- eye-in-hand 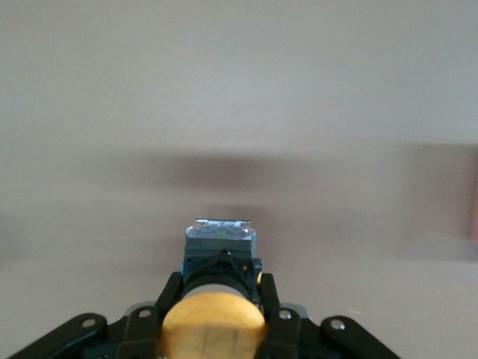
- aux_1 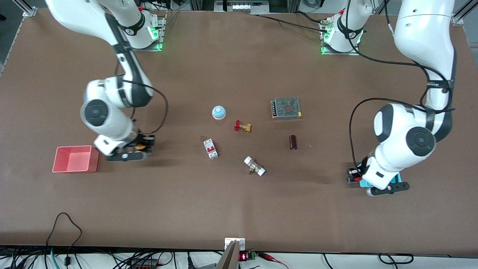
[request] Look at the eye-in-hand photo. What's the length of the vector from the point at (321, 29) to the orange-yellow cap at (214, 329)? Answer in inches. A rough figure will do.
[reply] About 10in.
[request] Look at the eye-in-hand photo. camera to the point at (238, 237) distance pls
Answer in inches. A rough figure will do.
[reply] About 6in.
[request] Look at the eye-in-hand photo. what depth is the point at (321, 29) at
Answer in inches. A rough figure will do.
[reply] About 10in.
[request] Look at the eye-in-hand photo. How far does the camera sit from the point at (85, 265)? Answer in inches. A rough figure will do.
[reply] About 11in.
